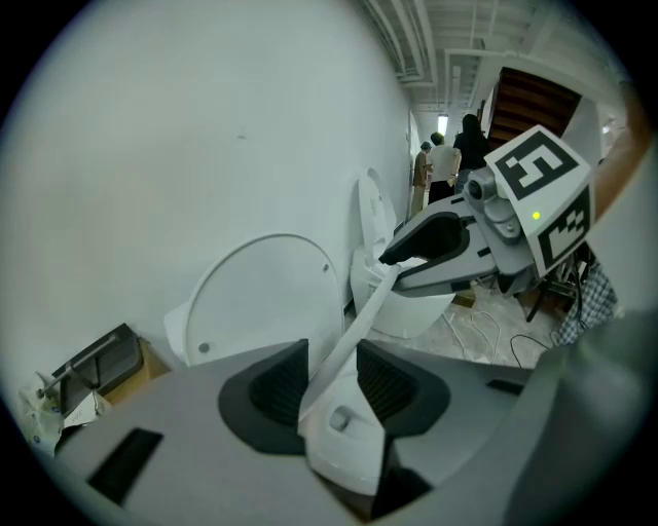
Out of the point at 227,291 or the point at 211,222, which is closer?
the point at 227,291

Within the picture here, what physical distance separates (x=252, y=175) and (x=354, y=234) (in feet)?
2.382

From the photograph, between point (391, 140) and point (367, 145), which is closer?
point (367, 145)

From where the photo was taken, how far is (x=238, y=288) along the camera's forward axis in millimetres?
198

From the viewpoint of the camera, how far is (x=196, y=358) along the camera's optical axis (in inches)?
5.88

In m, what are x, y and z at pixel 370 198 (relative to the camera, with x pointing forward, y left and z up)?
(0.913, -0.269, 0.405)

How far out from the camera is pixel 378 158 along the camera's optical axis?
110.6 centimetres

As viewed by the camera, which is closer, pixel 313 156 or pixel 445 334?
pixel 313 156

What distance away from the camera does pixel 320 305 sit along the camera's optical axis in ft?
1.192

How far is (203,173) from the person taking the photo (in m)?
0.274

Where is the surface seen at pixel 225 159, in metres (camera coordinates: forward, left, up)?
(0.307, 0.258, 0.262)

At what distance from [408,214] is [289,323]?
309.1cm

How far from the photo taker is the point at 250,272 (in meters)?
0.212

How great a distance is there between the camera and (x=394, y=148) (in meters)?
1.425

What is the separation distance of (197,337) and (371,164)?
1292 millimetres

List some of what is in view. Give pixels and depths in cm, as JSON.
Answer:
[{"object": "upright round white lid", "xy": [262, 299], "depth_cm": 23.3}]

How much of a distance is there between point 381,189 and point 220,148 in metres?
0.977

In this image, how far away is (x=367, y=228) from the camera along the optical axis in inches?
31.53
